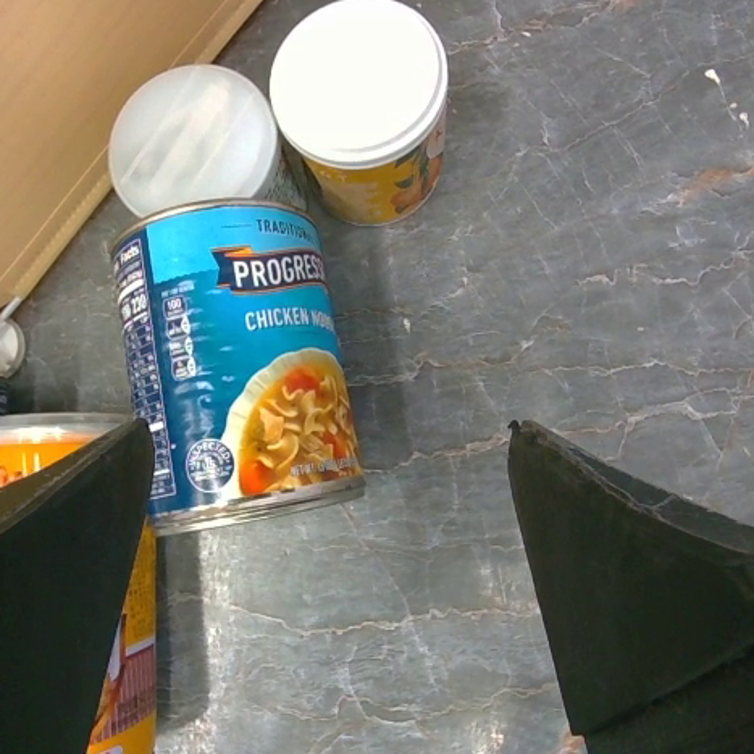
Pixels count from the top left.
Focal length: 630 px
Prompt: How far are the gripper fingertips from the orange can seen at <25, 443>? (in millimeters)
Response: The gap is 147 mm.

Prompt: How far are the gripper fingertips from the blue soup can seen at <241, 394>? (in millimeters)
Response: The gap is 68 mm.

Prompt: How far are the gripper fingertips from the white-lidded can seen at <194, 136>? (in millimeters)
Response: The gap is 150 mm.

